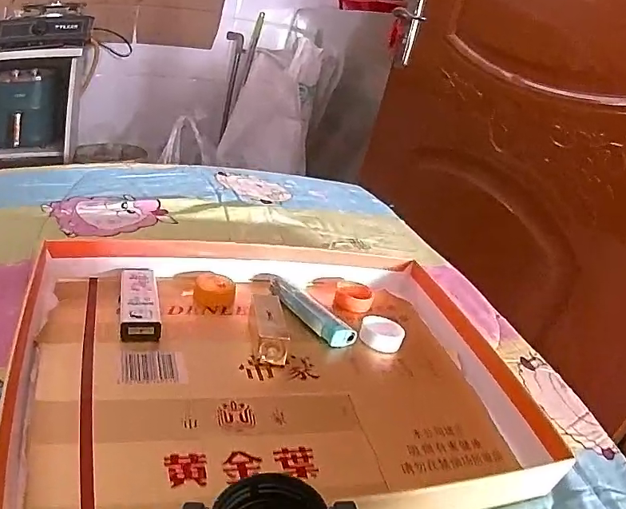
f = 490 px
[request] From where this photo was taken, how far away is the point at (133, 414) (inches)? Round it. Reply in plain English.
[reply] Looks like 9 inches.
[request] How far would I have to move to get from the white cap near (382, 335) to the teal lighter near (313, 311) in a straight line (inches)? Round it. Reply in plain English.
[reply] Approximately 2 inches.
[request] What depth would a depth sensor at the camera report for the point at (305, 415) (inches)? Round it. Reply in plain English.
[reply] The camera is 10 inches from the point at (305, 415).
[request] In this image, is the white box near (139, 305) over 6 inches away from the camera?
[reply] yes
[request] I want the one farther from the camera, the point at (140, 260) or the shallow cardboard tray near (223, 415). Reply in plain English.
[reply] The farther one is the point at (140, 260).
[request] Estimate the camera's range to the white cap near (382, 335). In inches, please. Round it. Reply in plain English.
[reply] Its depth is about 13 inches.
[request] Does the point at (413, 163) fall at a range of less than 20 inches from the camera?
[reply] no
